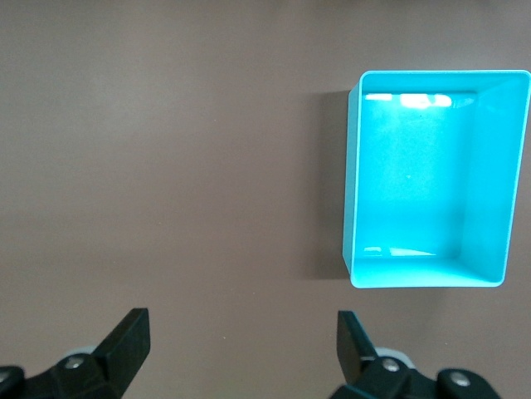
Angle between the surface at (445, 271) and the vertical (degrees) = 1°
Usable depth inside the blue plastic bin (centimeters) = 10.4 cm
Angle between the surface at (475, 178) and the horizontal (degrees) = 87°
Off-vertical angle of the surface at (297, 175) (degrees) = 90°
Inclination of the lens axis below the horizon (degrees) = 80°
